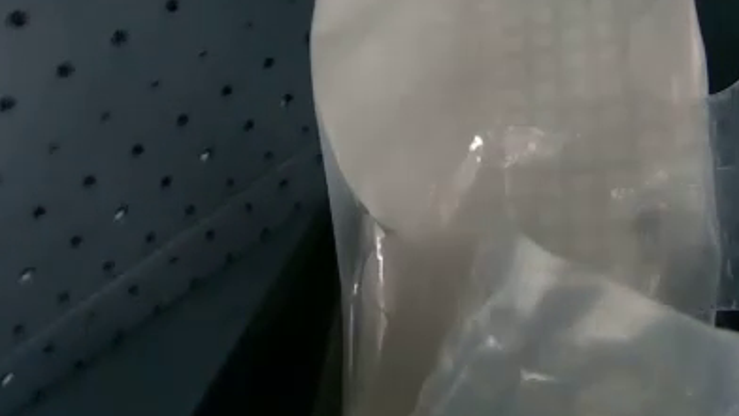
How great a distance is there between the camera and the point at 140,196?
320 millimetres

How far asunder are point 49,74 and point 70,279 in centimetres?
10.6

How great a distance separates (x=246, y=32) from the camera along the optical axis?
0.305 metres

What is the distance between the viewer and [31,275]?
0.312 metres

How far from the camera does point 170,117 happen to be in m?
0.307

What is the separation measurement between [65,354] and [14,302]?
0.049 meters

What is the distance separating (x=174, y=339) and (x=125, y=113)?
13.8 cm

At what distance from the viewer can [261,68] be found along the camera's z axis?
1.045 ft

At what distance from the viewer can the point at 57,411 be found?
354 millimetres

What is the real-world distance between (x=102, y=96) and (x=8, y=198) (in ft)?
0.193

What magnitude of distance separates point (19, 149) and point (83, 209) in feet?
0.132

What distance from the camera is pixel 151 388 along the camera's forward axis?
354 millimetres

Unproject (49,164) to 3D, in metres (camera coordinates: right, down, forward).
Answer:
(-0.136, -0.018, 0.288)

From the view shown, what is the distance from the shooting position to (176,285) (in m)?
0.361

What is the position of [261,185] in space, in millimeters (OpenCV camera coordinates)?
(-59, -12, 356)

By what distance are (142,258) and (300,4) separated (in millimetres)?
154

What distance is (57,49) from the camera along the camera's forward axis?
26.6cm

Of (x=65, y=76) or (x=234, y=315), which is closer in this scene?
(x=65, y=76)

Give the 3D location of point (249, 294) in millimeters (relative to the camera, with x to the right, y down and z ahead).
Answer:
(-69, 51, 373)
